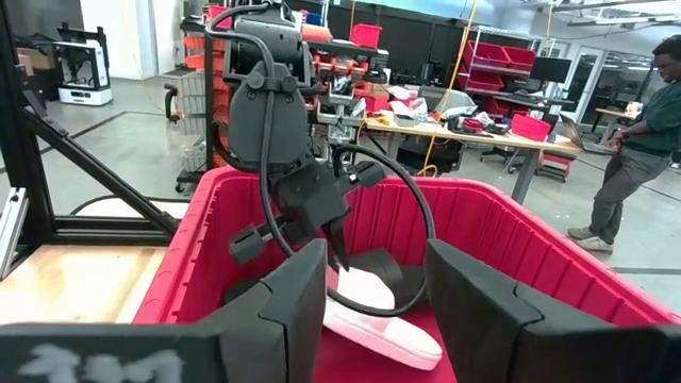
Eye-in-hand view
If I'm the end effector, what's the offset to the black slide @ (384, 264) from my fingertips?
You'd move 53 mm right, 229 mm down and 354 mm forward.
How far is it from the fingertips to the bin @ (375, 221)?
roughly 430 mm
